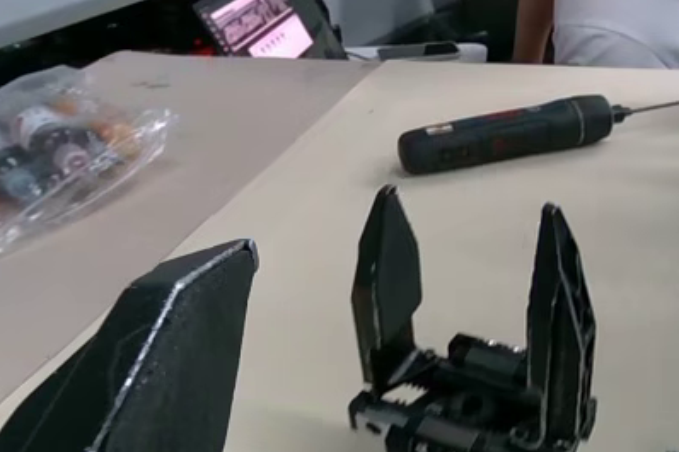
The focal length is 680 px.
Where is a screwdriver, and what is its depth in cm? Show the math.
Pixel: (580, 120)
Edges: (550, 103), (558, 150)
Size in pixels = √((558 - 550)² + (150 - 103)²) = 48 px
Physical size ≈ 3.7 cm
Depth = focal length × physical size / size in pixels = 680 × 3.7 / 48 = 52.4 cm
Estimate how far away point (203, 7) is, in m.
0.935
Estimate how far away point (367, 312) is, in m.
0.217
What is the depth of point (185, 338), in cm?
7.5
